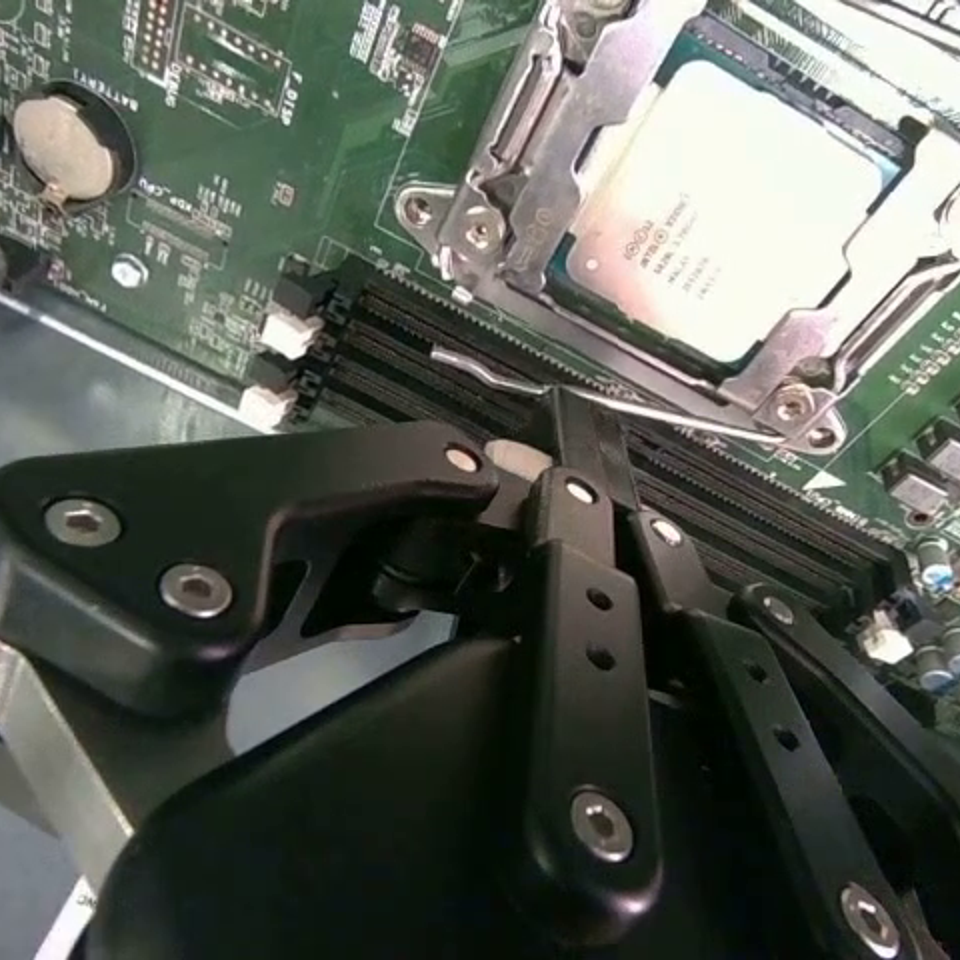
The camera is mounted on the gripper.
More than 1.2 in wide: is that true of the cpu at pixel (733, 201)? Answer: yes
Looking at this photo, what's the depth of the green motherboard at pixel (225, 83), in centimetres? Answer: 14.5 cm
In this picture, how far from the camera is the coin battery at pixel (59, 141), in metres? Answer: 0.152 m
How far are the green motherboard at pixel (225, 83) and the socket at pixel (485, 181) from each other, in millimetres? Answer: 52 mm
